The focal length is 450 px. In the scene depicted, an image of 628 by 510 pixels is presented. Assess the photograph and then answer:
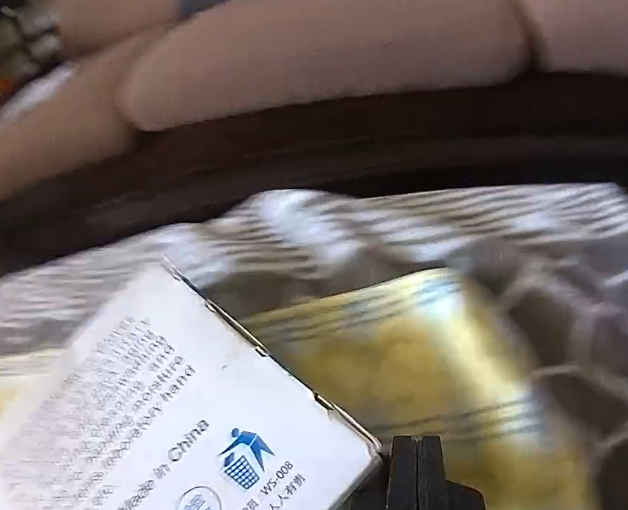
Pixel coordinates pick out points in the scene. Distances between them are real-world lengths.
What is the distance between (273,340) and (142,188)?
28.61 inches

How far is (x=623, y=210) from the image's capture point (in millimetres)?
177

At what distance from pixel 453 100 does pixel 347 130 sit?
0.538 ft

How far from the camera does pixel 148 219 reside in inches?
33.90

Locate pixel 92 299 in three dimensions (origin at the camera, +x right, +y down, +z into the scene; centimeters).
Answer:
(-12.9, 2.0, 23.9)

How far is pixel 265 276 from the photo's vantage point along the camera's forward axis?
0.186m

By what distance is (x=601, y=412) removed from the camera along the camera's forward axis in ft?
0.372

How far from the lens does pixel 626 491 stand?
0.093 metres

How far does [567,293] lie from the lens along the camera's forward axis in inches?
5.90

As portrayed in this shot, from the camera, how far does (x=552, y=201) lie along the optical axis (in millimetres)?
192

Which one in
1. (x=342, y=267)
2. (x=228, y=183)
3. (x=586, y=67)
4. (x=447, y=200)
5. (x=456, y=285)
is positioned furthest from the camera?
(x=228, y=183)

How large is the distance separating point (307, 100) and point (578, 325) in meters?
0.578

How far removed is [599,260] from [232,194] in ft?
2.269

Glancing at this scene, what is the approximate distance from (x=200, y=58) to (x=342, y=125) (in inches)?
10.05

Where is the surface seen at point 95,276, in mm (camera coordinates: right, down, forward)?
(-134, 7, 254)

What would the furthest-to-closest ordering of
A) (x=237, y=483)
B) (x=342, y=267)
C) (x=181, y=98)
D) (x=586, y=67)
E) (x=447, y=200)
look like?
(x=181, y=98), (x=586, y=67), (x=447, y=200), (x=342, y=267), (x=237, y=483)

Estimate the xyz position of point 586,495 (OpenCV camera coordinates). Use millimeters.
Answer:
(72, 63, 93)

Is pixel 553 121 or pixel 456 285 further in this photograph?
pixel 553 121

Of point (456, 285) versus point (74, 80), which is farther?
point (74, 80)

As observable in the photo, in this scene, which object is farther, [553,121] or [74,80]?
[74,80]

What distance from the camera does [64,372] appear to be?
160mm

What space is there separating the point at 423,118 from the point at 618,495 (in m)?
0.619

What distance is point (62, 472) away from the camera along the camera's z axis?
0.130m
